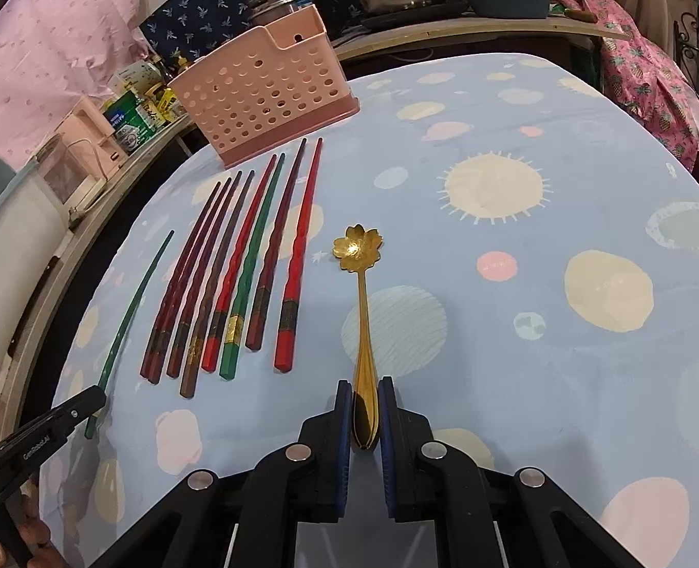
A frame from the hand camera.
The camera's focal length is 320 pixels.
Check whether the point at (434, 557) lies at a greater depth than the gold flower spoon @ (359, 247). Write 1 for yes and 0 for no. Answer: 0
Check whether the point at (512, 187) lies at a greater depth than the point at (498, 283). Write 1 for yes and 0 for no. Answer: 1
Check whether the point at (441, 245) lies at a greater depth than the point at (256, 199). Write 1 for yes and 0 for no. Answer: 0
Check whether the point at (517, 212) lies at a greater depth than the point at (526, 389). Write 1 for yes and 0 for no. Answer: 1
